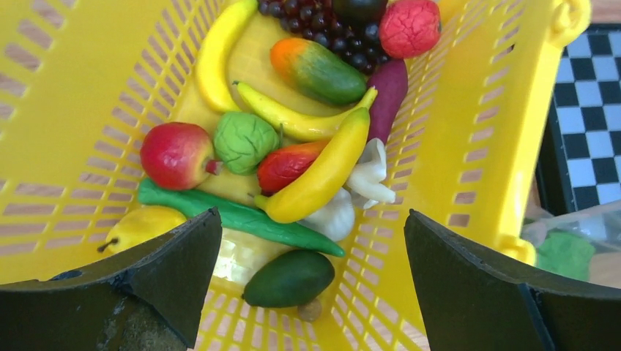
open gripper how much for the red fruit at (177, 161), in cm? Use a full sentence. Side to side, the width of the red fruit at (177, 161) is about 7.1 cm.
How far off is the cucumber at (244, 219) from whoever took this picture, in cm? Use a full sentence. From the lens, the cucumber at (244, 219) is about 34.7 cm away.
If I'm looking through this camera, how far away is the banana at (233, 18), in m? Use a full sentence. The banana at (233, 18) lies at roughly 0.377 m from the camera.
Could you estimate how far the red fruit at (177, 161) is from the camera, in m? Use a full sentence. The red fruit at (177, 161) appears at a camera distance of 0.310 m.
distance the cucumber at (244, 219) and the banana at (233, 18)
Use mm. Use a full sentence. The segment joining the cucumber at (244, 219) and the banana at (233, 18) has a length of 239 mm.
